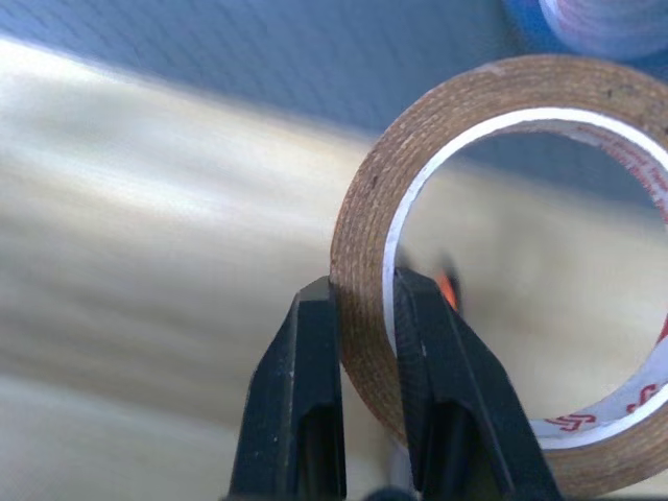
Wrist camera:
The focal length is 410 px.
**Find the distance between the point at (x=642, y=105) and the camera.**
Approximately 9.7 cm.

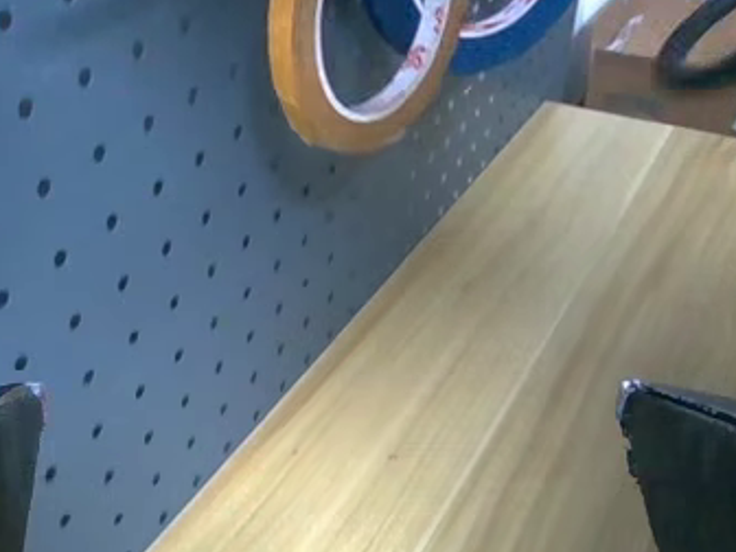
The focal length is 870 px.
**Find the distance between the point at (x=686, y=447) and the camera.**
Approximately 9.5 cm.

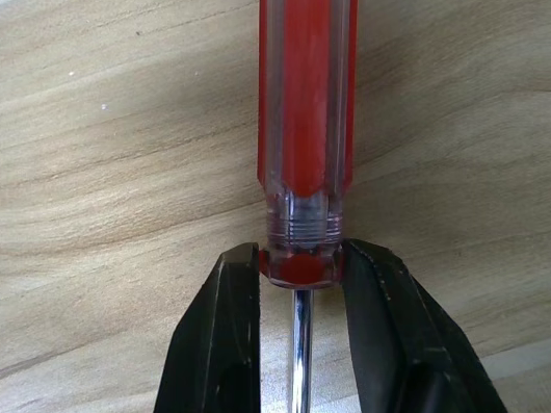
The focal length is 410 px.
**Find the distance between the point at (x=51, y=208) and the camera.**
Approximately 12.4 cm.

